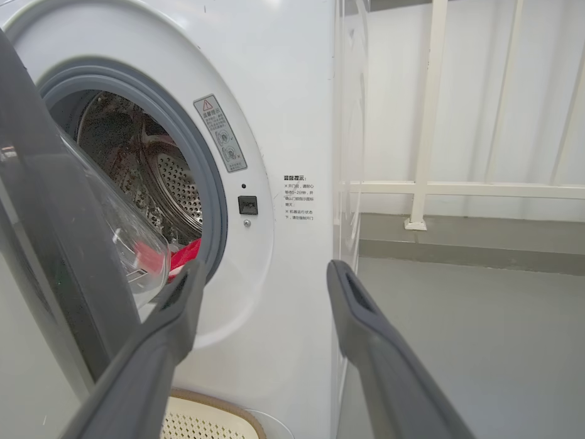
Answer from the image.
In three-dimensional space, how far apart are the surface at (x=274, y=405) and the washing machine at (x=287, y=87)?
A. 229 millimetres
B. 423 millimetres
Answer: B. 423 millimetres
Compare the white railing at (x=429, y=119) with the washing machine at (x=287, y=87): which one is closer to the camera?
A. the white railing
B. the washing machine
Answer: B. the washing machine
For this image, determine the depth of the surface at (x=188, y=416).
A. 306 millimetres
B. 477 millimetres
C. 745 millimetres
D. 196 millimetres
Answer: B. 477 millimetres
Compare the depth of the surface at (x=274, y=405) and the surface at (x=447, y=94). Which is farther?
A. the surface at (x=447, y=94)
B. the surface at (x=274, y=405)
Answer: A. the surface at (x=447, y=94)
